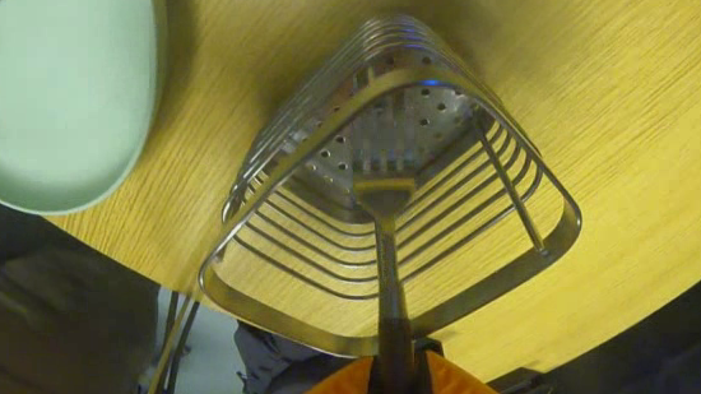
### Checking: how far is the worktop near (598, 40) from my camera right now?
approx. 0.155 meters

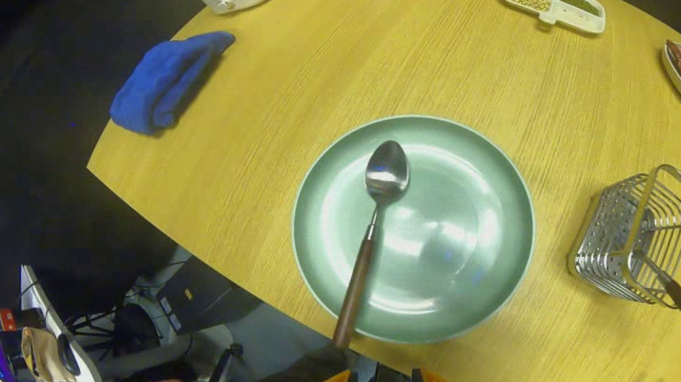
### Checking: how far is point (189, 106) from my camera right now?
approx. 0.424 meters

